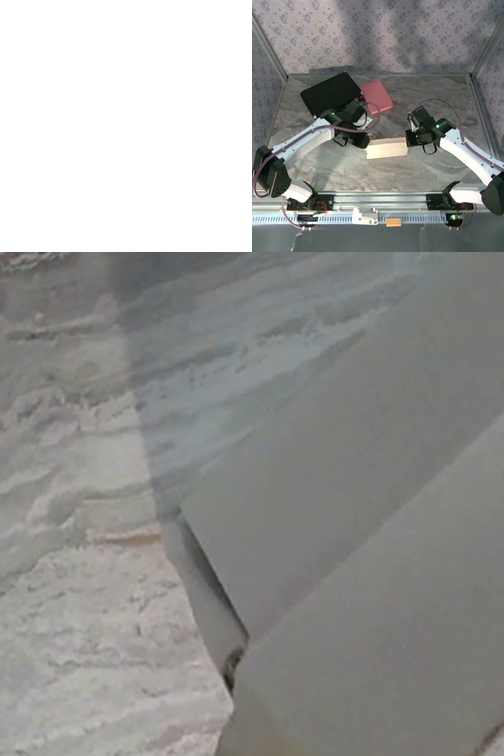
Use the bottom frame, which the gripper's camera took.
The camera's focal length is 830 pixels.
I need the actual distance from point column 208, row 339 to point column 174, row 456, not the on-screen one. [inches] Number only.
1.2
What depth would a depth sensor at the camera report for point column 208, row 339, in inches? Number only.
8.4
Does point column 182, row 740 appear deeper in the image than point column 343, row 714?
Yes
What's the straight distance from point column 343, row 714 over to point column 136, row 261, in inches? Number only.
6.0
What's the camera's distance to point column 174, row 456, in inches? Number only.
8.6
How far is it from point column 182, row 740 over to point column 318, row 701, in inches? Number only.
6.1
